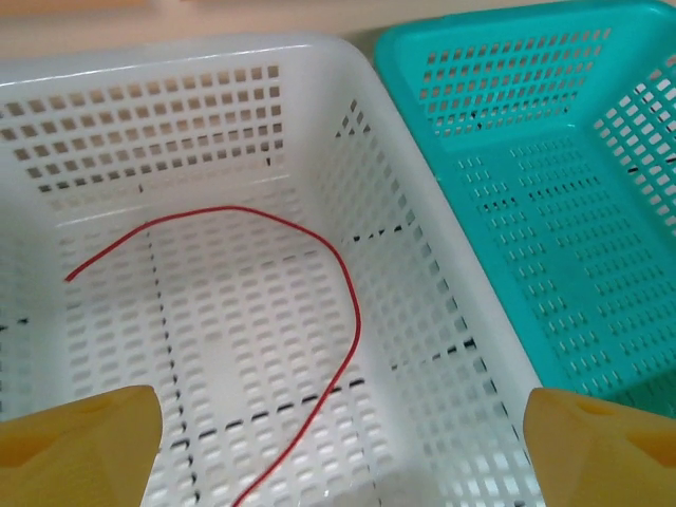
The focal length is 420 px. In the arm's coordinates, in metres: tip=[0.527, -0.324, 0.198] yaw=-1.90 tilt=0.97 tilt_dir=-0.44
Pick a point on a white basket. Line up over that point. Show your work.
White basket: pixel (222, 311)
Spot straight below the gripper: (294, 453)
Error right in the picture ≈ -0.053 m
Error up in the picture ≈ 0.086 m
Picture right, in the arm's axes = (cos(yaw), sin(yaw)) = (cos(-1.90), sin(-1.90)) = (-0.323, -0.946)
Picture up, in the arm's axes = (-sin(yaw), cos(yaw)) = (0.946, -0.323)
Move = error right × picture right + error up × picture up = -0.053 × (-0.323, -0.946) + 0.086 × (0.946, -0.323) = (0.098, 0.022) m
New position = tip + move = (0.527, -0.324) + (0.098, 0.022) = (0.625, -0.302) m
Length of the move = √(0.098² + 0.022²) = 0.100 m
Lined up to begin with (within 0.02 m)? 0.100 ≥ 0.02, so no
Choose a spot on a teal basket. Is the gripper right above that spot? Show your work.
Teal basket: pixel (539, 110)
Spot straight below the gripper: (294, 453)
Error right in the picture ≈ 0.202 m
Error up in the picture ≈ 0.277 m
Picture right, in the arm's axes = (cos(yaw), sin(yaw)) = (cos(-1.90), sin(-1.90)) = (-0.323, -0.946)
Picture up, in the arm's axes = (-sin(yaw), cos(yaw)) = (0.946, -0.323)
Move = error right × picture right + error up × picture up = 0.202 × (-0.323, -0.946) + 0.277 × (0.946, -0.323) = (0.197, -0.281) m
New position = tip + move = (0.527, -0.324) + (0.197, -0.281) = (0.724, -0.605) m
Length of the move = √(0.197² + (-0.281)²) = 0.343 m
Lined up (within 0.02 m)? 0.343 ≥ 0.02, so no
